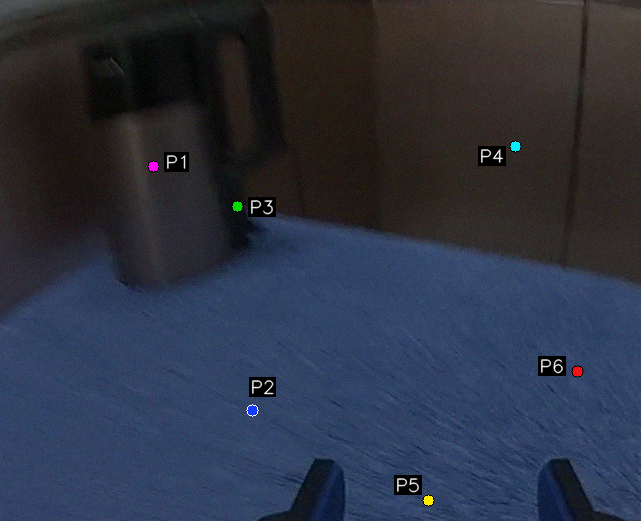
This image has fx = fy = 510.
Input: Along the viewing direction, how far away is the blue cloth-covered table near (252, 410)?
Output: 29.9 centimetres.
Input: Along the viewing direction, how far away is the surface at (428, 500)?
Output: 22.0 centimetres.
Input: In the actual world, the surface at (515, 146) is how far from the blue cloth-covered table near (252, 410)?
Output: 87.3 centimetres.
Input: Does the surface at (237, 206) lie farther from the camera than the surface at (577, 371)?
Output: Yes.
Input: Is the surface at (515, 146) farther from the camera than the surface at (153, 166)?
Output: Yes.
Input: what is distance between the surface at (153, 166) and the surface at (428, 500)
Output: 35.6 centimetres.
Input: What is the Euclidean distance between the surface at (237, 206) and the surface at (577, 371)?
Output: 34.3 centimetres.
